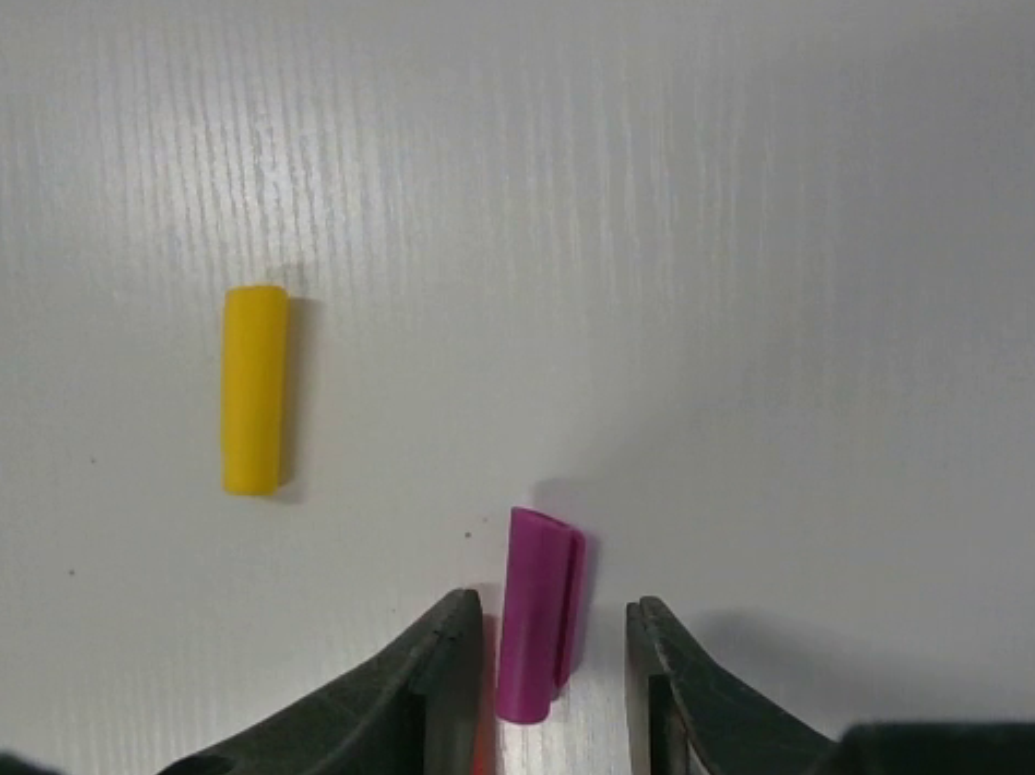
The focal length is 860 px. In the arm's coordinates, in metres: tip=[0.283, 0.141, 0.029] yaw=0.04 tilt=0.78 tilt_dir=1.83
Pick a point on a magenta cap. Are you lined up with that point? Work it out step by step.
Magenta cap: at (538, 612)
Where the gripper would land, going straight down: (592, 580)
Error right in the picture ≈ -0.009 m
Error up in the picture ≈ -0.006 m
Picture right, in the arm's axes = (cos(yaw), sin(yaw)) = (cos(0.04), sin(0.04)) = (0.999, 0.040)
Picture up, in the arm's axes = (-sin(yaw), cos(yaw)) = (-0.040, 0.999)
Move = error right × picture right + error up × picture up = -0.009 × (0.999, 0.040) + (-0.006) × (-0.040, 0.999) = (-0.009, -0.006) m
Goal = tip + move = (0.283, 0.141) + (-0.009, -0.006) = (0.274, 0.135) m
Distance to move = √((-0.009)² + (-0.006)²) = 0.011 m
Lined up (within 0.02 m)? 0.011 < 0.02, so yes
